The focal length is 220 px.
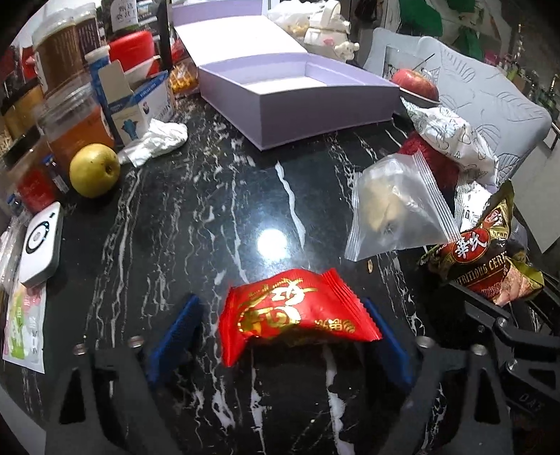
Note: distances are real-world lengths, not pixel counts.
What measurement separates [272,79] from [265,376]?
439mm

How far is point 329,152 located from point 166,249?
6.65 inches

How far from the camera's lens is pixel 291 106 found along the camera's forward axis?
18.1 centimetres

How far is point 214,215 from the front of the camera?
15.4cm

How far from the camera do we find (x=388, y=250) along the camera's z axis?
131mm

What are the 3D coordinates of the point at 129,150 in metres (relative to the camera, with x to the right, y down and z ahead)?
(-0.164, -0.086, 0.189)

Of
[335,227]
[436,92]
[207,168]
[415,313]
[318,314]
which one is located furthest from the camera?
[436,92]

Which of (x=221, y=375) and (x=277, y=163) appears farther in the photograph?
(x=277, y=163)

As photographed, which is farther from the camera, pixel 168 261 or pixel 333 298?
pixel 168 261

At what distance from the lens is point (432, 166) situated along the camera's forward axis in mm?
136

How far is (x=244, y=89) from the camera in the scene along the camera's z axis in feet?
0.570

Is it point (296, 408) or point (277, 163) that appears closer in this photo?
point (296, 408)

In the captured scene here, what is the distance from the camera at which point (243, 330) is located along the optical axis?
0.262 feet

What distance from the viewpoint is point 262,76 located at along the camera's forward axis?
0.334m

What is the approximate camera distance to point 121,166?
0.196m

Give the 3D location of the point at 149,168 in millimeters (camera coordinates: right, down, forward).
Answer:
(-133, -61, 191)

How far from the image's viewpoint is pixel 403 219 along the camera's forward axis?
0.114 m

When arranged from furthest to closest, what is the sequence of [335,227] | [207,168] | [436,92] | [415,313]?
1. [436,92]
2. [207,168]
3. [335,227]
4. [415,313]

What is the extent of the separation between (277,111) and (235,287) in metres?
0.153

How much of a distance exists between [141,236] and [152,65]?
0.289 m

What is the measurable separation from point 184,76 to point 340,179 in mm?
343

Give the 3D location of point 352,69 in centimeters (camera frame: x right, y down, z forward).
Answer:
(12.0, -26.2, 27.9)

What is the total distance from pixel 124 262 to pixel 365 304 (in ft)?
0.515
